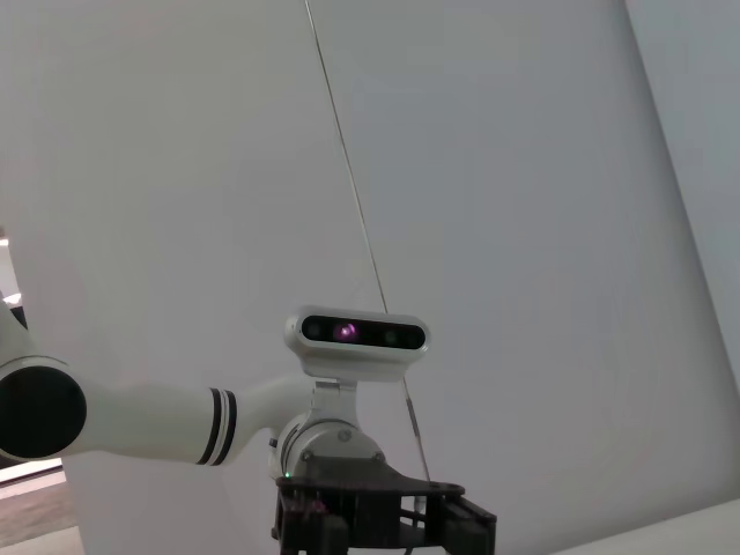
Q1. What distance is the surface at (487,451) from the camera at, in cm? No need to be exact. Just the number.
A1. 88

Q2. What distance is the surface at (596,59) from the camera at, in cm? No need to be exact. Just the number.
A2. 87

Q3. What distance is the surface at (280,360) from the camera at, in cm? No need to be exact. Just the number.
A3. 85

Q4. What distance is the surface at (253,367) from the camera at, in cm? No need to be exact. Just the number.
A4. 85

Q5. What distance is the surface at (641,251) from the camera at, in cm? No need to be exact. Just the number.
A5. 88

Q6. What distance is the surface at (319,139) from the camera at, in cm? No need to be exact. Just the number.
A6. 85

